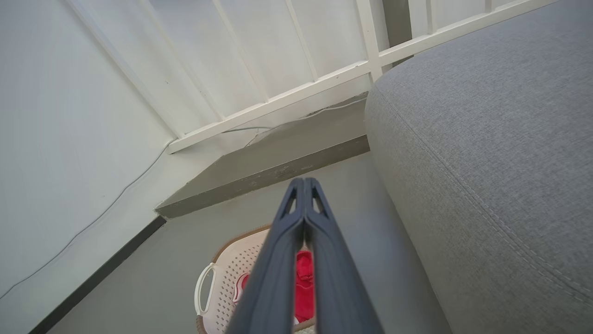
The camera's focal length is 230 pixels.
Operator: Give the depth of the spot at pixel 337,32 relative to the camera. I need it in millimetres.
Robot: 927
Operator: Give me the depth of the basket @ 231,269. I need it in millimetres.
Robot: 559
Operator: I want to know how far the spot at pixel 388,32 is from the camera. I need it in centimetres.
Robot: 92.7
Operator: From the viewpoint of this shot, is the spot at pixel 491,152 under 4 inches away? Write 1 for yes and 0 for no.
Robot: 0
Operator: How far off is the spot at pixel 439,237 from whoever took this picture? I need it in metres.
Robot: 0.260
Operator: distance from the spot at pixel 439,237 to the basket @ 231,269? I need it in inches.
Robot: 18.7
